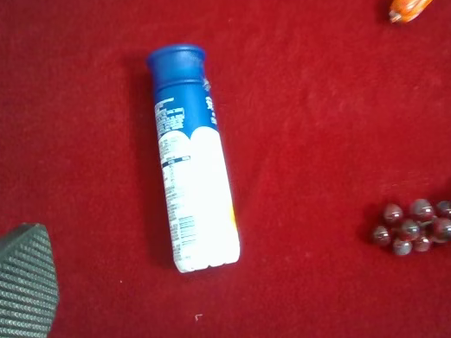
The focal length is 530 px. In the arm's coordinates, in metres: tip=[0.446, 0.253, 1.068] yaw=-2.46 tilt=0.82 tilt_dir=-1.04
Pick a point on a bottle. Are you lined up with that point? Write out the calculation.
Bottle: at (204, 234)
Where the gripper would land if lowered vertically: (199, 325)
Gap right in the image: about 0.000 m
Gap up in the image: about 0.059 m
Image right, in the arm's axes = (cos(yaw), sin(yaw)) = (cos(-2.46), sin(-2.46)) = (-0.777, -0.630)
Image up, in the arm's axes = (-sin(yaw), cos(yaw)) = (0.630, -0.777)
Move = gap right * image right + gap up * image up = 0.000 * (-0.777, -0.630) + 0.059 * (0.630, -0.777) = (0.037, -0.046) m
New position = tip + move = (0.446, 0.253) + (0.037, -0.046) = (0.483, 0.207) m
Distance to move = sqrt(0.037^2 + (-0.046)^2) = 0.059 m
Lined up (within 0.02 m)? 0.059 >= 0.02, so no
